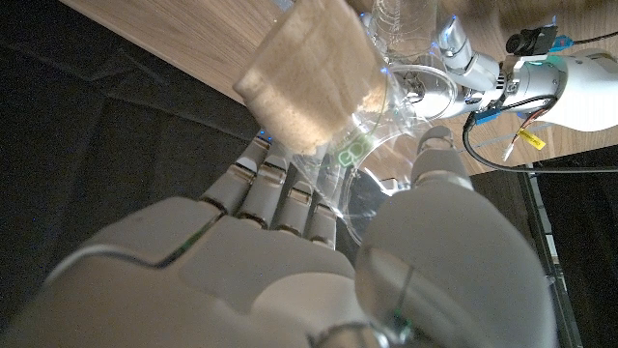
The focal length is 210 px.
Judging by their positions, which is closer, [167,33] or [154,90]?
[167,33]

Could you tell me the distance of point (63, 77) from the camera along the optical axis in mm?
364

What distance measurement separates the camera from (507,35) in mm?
360

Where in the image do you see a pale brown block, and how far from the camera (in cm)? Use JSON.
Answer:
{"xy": [309, 72], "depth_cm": 8.8}

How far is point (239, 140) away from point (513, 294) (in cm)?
55.3

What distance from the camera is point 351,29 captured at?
8.7 centimetres

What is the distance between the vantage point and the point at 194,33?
1.291 ft

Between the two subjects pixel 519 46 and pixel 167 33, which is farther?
pixel 167 33

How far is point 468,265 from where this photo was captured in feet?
0.150

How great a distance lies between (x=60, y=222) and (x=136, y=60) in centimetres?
30.6

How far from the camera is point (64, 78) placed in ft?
1.197

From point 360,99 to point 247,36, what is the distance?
15.25 inches

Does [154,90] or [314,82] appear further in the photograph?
[154,90]

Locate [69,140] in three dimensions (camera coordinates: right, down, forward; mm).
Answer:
(-398, -62, 350)

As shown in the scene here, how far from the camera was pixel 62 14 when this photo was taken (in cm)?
37.8

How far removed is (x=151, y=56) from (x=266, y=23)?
269 millimetres

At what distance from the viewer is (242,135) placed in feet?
1.783

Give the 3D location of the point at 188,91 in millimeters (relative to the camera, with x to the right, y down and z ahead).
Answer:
(-281, -189, 487)
